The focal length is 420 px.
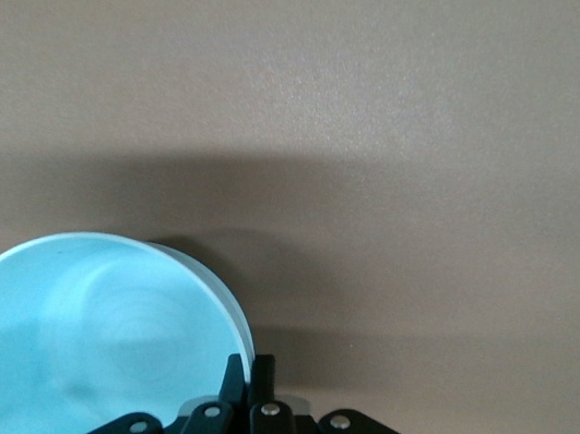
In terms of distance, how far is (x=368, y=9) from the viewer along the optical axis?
0.553 ft

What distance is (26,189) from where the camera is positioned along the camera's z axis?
0.577 feet

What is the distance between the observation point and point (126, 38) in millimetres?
168

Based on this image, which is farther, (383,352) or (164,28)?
(383,352)

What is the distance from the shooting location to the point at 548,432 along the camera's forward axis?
194mm

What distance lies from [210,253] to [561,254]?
0.501 ft

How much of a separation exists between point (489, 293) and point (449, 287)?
0.018m

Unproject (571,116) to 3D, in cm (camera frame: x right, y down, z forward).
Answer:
(11.5, -4.1, 17.5)

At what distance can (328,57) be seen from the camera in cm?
17.1

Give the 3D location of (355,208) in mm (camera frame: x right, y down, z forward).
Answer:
(27, -3, 179)

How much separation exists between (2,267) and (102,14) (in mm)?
104

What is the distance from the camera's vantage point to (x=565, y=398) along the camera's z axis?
19.2 cm

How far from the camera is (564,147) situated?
177mm

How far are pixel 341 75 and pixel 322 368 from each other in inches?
5.01

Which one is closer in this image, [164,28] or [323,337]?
[164,28]

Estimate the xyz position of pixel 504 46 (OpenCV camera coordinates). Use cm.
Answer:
(8.5, -6.8, 17.1)

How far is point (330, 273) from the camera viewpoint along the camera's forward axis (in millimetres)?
183

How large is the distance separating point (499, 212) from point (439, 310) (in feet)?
0.161

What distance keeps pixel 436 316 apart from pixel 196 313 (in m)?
0.106

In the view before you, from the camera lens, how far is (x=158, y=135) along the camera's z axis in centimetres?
17.4
